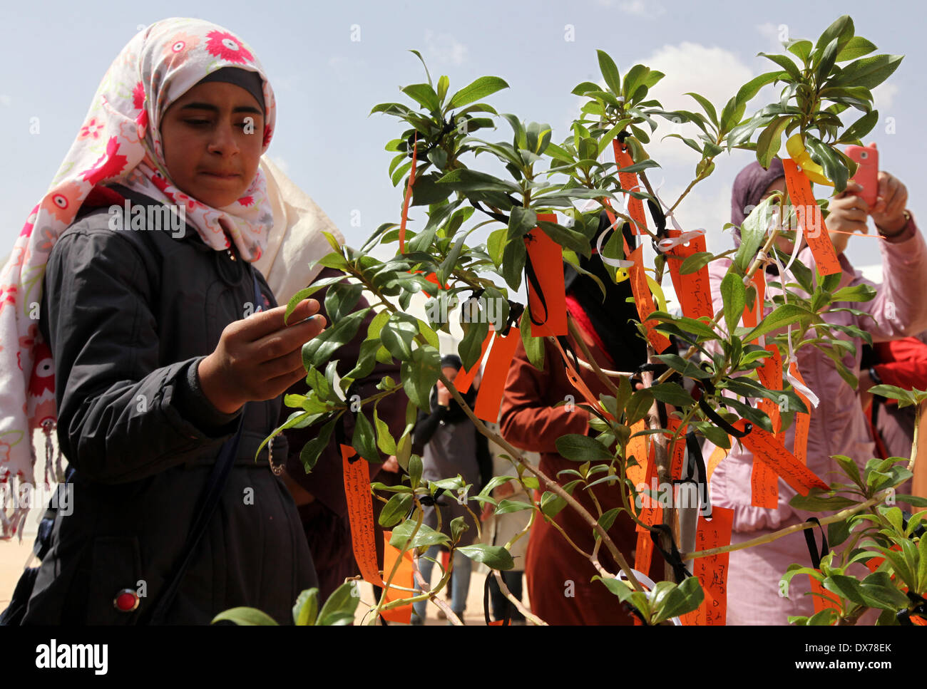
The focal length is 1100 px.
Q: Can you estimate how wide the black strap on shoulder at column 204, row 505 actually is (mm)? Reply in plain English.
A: The real width of the black strap on shoulder at column 204, row 505 is roughly 27mm.
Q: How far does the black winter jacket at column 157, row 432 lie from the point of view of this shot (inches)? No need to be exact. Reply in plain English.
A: The black winter jacket at column 157, row 432 is at a depth of 59in.
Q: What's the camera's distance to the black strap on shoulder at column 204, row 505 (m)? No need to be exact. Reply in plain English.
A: In camera coordinates, the black strap on shoulder at column 204, row 505 has a depth of 1.65m.
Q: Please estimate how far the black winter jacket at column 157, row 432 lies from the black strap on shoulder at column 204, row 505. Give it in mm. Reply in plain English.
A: The actual distance between the black winter jacket at column 157, row 432 and the black strap on shoulder at column 204, row 505 is close to 204mm.
